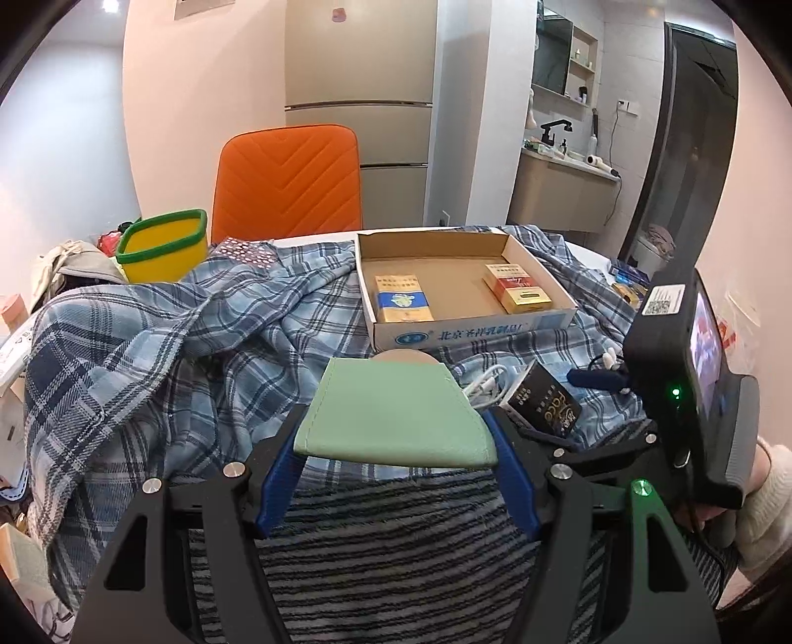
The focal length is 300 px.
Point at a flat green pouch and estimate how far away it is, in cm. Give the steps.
Pixel: (394, 414)
Opposite edges: (307, 410), (481, 417)
Apparent span = sqrt((481 - 307)**2 + (417 - 410)**2) = 174 px
Actual span ~ 6.9 cm
Depth = focal length * actual span / apparent span = 300 * 6.9 / 174 = 11.9 cm
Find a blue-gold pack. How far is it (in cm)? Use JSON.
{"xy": [401, 297], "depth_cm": 32.9}
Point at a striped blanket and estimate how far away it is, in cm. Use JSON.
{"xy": [396, 535], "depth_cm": 13.9}
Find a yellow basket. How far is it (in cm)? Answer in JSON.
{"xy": [162, 245], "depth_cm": 28.5}
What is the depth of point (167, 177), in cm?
111.2
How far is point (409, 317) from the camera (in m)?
0.31
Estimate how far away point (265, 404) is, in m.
0.24
